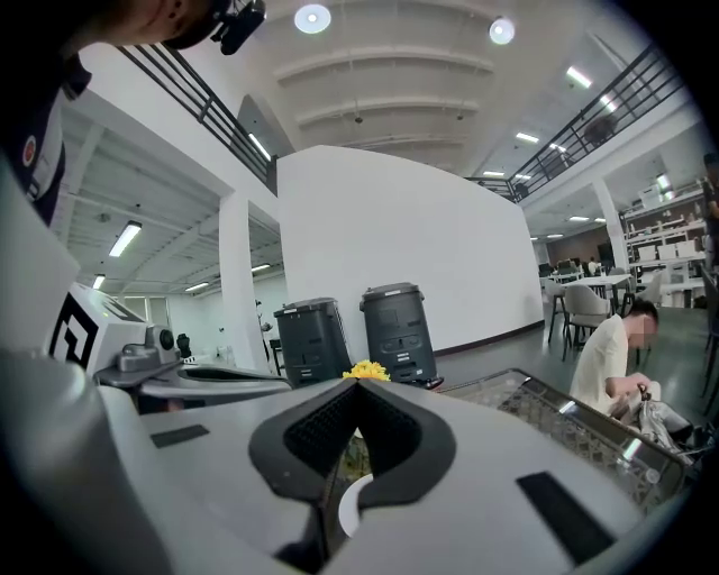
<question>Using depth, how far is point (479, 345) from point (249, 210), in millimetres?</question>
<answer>3425 mm</answer>
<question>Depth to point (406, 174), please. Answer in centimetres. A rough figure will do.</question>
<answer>211 cm</answer>
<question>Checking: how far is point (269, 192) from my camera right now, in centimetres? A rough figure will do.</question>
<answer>197 cm</answer>
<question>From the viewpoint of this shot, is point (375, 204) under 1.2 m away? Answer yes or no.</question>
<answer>no</answer>
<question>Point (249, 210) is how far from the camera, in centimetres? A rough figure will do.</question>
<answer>168 cm</answer>
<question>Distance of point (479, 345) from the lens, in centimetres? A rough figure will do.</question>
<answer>201 cm</answer>
